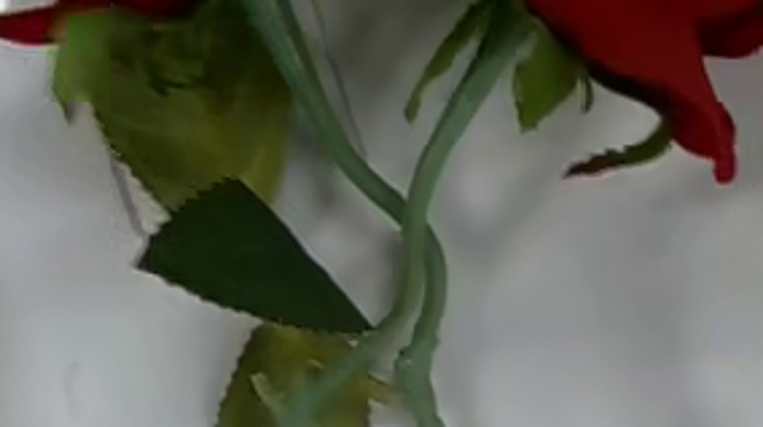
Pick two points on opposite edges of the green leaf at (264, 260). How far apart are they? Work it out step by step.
Real span ≈ 3.4 cm
Edge pixels: (172, 217), (350, 301)
Apparent span = √((350 - 172)² + (301 - 217)²) = 197 px
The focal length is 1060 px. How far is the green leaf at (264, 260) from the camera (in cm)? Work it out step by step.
Depth = focal length · real span / apparent span = 1060 · 3.4 / 197 = 18.3 cm
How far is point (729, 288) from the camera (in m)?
0.216
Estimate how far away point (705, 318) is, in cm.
21.7
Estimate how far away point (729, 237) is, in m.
0.215
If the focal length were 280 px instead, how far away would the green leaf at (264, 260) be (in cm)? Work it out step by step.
Depth = focal length · real span / apparent span = 280 · 3.4 / 197 = 4.8 cm
